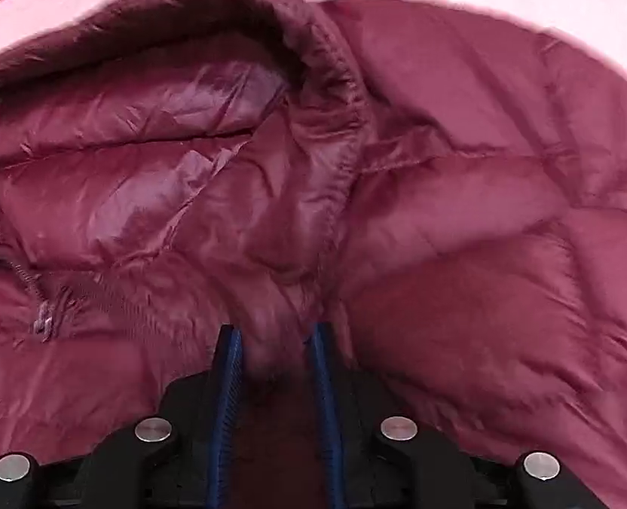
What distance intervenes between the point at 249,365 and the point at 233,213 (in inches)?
1.78

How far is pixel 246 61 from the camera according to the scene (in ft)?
0.52

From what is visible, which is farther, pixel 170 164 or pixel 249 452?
pixel 170 164

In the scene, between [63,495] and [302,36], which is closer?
[63,495]

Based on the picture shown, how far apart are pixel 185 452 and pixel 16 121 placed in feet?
0.61

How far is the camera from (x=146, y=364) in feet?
0.41

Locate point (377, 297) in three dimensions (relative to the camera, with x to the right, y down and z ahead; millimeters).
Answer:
(17, 11, 119)

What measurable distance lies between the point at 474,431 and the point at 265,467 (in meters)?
0.05

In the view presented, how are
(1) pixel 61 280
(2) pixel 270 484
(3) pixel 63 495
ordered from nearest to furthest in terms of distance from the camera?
(3) pixel 63 495 → (2) pixel 270 484 → (1) pixel 61 280

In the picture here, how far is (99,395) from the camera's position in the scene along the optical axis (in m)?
0.12

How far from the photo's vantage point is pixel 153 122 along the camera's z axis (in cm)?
16.5

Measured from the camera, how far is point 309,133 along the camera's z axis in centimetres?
12.9

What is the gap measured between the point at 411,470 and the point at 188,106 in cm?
14.4

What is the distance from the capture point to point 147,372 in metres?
0.12

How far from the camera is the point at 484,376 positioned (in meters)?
0.10

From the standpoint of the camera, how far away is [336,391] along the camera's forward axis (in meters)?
0.09

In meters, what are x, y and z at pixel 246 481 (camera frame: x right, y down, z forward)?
(-0.015, 0.055, 0.103)

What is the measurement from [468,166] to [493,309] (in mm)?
45

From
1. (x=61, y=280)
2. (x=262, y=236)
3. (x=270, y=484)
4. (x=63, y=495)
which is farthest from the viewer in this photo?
(x=61, y=280)

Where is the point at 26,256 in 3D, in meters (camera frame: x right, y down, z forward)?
(-0.114, 0.002, 0.161)

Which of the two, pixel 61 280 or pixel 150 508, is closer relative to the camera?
pixel 150 508

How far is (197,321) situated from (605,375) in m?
0.10

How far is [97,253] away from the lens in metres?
0.16
